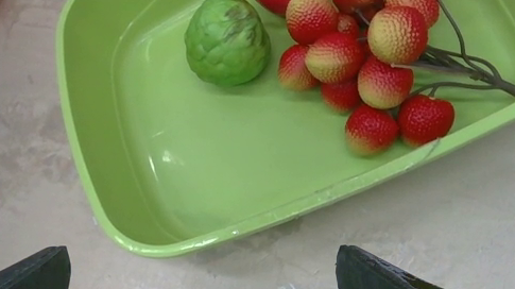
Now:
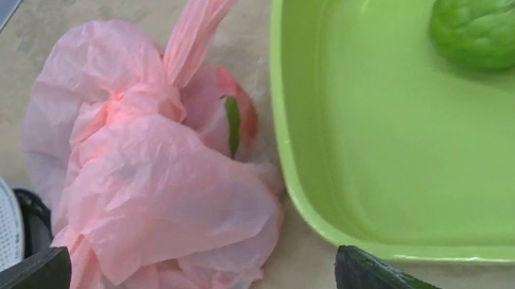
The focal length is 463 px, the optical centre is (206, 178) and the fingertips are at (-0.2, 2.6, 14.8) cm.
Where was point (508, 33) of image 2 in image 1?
[233, 56]
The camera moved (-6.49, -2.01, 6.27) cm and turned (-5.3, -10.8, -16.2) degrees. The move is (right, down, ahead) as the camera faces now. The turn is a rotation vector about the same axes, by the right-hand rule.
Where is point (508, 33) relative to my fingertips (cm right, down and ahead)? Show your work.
Same point in image 1: (233, 56)
Lens distortion: small
Without the rotation = (233, 56) rotated by (5.3, 10.8, 16.2) degrees = (366, 30)
Parallax in x = 366 - 508 = -142 px
Pixels from centre = 366 - 206 = 160 px
Depth = (focal length * move right - pixels from centre * move ahead) / parallax = (463 * (-6.49) - 160 * 6.27) / (-142) = (-3004.87 - 1003.2) / (-142) = -4008.07 / (-142) = 28.2 cm
Right of the camera: about 18.7 cm
Down from the camera: about -9.0 cm
Offset = (right, down, depth) - fingertips = (18.7, -9.0, 28.2) - (-0.2, 2.6, 14.8) = (18.9, -11.6, 13.4) cm
Between the fingers? no
